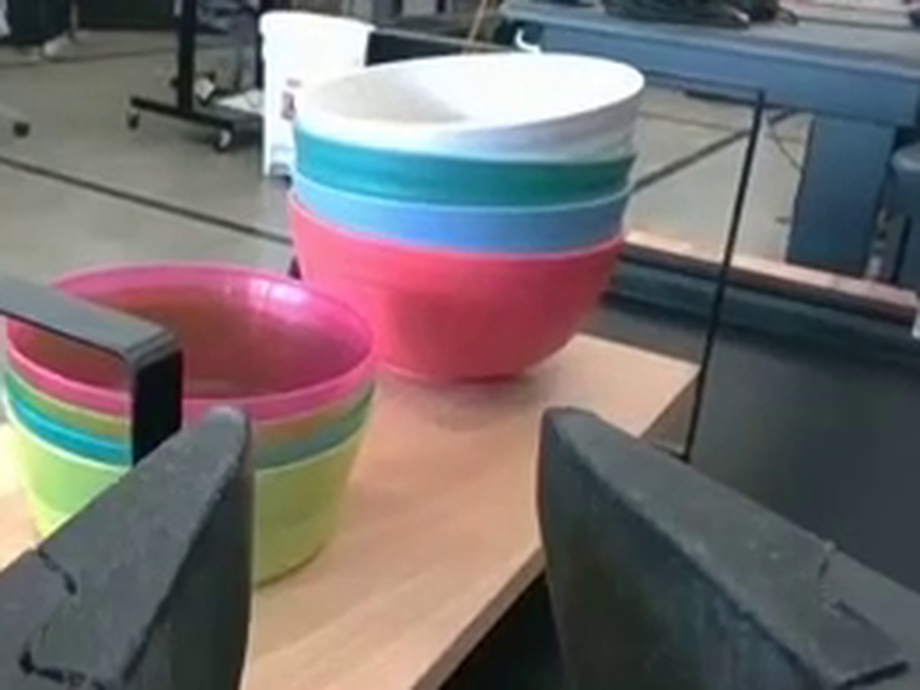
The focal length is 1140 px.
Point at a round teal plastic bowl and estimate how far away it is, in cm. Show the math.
Location: (376, 173)
Edges: (297, 161), (625, 186)
Span in the image = √((625 − 297)² + (186 − 161)²) = 329 px
Real span ≈ 13.2 cm
Distance = focal length × real span ÷ span in the image = 1140 × 13.2 ÷ 329 = 45.7 cm
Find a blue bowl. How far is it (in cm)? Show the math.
Location: (477, 229)
Edges: (308, 211), (619, 224)
Span in the image = √((619 − 308)² + (224 − 211)²) = 311 px
Real span ≈ 12.7 cm
Distance = focal length × real span ÷ span in the image = 1140 × 12.7 ÷ 311 = 46.6 cm
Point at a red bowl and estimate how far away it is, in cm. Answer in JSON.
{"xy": [470, 313], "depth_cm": 45.7}
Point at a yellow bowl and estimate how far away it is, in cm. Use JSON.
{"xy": [299, 492], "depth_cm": 33.5}
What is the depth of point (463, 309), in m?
0.46
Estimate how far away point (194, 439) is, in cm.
9.6
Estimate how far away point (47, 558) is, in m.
0.07
